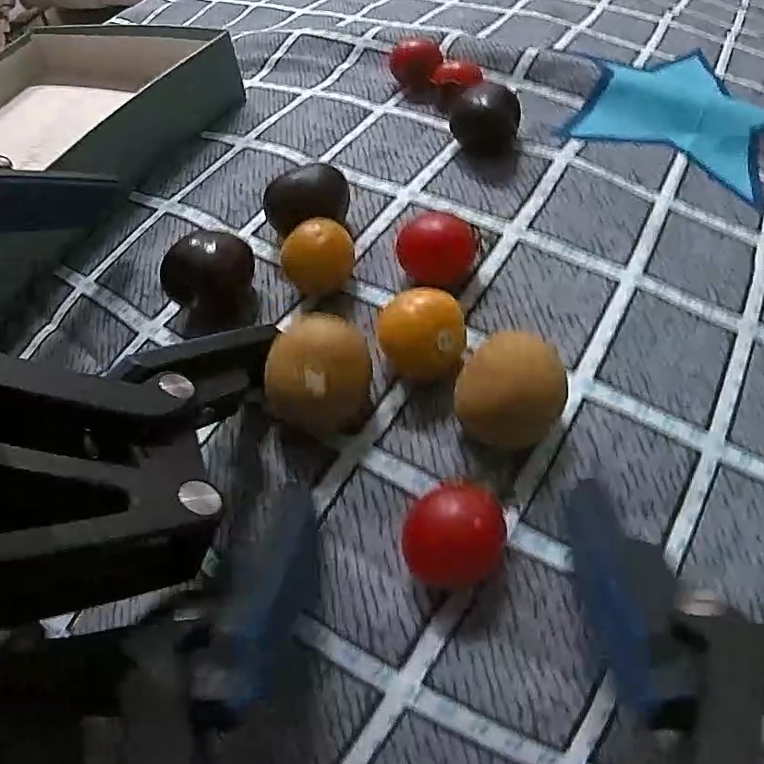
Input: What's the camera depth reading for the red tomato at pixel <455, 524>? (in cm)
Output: 10.6
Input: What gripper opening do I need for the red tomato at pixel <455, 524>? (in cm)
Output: 2.0
